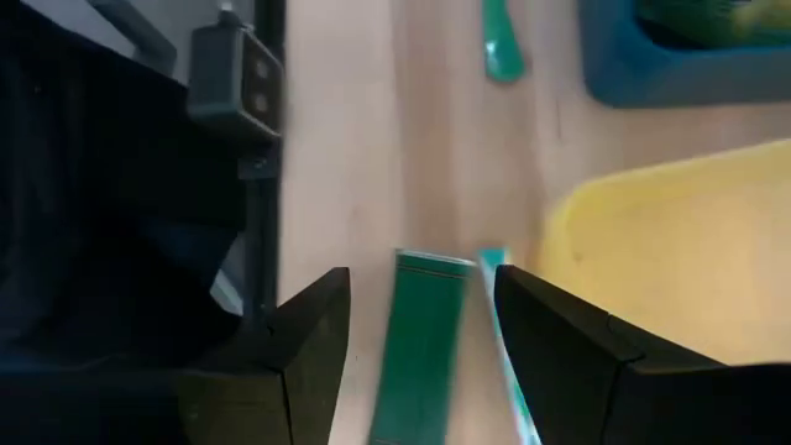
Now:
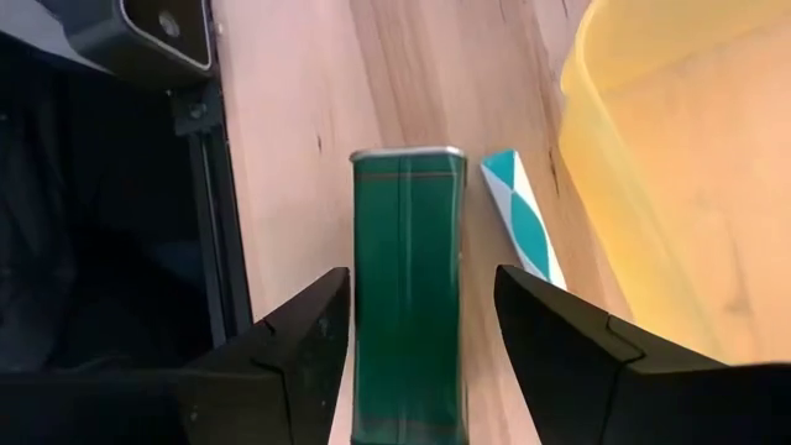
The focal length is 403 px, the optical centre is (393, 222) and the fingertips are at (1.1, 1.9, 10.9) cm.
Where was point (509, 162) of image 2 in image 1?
[501, 257]
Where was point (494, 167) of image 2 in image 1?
[487, 256]
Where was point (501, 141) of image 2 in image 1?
[496, 237]
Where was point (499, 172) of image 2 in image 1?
[490, 260]
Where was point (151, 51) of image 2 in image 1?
[246, 125]
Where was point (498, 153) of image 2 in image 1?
[492, 247]
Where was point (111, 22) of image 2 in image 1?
[227, 105]
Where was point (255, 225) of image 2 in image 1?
[293, 268]
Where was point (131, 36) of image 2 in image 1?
[237, 116]
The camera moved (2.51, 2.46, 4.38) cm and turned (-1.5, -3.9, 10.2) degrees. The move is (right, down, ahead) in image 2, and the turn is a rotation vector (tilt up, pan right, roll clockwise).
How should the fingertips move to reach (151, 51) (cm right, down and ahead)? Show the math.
Match in image 1: (246, 125)
Lens distortion: small
With the camera's turn undone = (246, 125) rotated by (1.5, 3.9, -10.2) degrees = (260, 141)
Shift in x = 260 - 151 = 109 px
Pixels from centre = 260 - 393 = -133 px
Depth = (focal length * move right - pixels from centre * move ahead) / shift = (403 * 2.51 - (-133) * 4.38) / 109 = (1011.53 - (-582.54)) / 109 = 1594.07 / 109 = 14.6 cm
Right of the camera ≈ -8.9 cm
Down from the camera ≈ -6.3 cm
Offset = (right, down, depth) - fingertips = (-8.9, -6.3, 14.6) - (1.1, 1.9, 10.9) = (-10.0, -8.2, 3.7) cm
Between the fingers? no
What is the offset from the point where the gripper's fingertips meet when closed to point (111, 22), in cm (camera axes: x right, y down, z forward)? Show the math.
Match in image 1: (227, 105)
Lens distortion: small
With the camera's turn undone = (227, 105) rotated by (1.5, 3.9, -10.2) degrees = (239, 125)
Shift in x = 239 - 111 = 128 px
Pixels from centre = 239 - 393 = -154 px
Depth = (focal length * move right - pixels from centre * move ahead) / shift = (403 * 2.51 - (-154) * 4.38) / 128 = (1011.53 - (-674.52)) / 128 = 1686.05 / 128 = 13.2 cm
Right of the camera ≈ -9.4 cm
Down from the camera ≈ -6.7 cm
Offset = (right, down, depth) - fingertips = (-9.4, -6.7, 13.2) - (1.1, 1.9, 10.9) = (-10.5, -8.6, 2.3) cm
Between the fingers? no
